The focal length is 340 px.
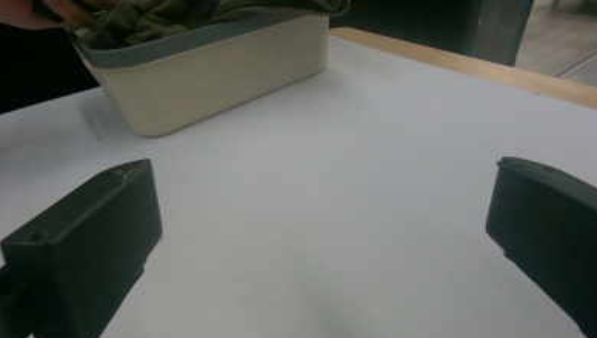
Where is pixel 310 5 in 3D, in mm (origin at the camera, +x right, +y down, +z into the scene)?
(10, -144, 293)

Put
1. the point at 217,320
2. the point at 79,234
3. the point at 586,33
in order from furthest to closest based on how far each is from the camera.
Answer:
the point at 586,33
the point at 217,320
the point at 79,234

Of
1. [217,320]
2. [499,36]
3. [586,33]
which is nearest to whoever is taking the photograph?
[217,320]

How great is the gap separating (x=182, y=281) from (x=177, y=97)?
18.7cm

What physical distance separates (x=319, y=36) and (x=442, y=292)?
0.31m

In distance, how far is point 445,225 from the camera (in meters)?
0.21

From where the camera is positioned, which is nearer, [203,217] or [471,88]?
[203,217]

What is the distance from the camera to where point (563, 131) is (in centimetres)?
27.9

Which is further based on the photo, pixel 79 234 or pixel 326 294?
pixel 326 294

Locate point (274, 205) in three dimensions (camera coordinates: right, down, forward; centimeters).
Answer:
(-1.7, 2.6, 24.3)

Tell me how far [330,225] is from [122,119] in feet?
0.92

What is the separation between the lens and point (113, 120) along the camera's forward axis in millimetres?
374

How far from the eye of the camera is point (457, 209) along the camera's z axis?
222 mm

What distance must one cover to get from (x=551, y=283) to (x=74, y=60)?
0.57 m

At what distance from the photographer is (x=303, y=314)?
0.572 feet

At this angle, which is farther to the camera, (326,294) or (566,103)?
(566,103)

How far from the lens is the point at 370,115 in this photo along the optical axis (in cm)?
33.0

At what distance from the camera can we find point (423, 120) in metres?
0.31

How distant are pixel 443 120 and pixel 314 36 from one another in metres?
0.17

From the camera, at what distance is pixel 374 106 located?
0.34m

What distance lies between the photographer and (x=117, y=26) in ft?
1.19

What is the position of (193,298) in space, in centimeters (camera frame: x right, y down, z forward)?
(-5.9, 7.3, 18.8)

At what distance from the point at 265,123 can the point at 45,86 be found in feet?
1.14
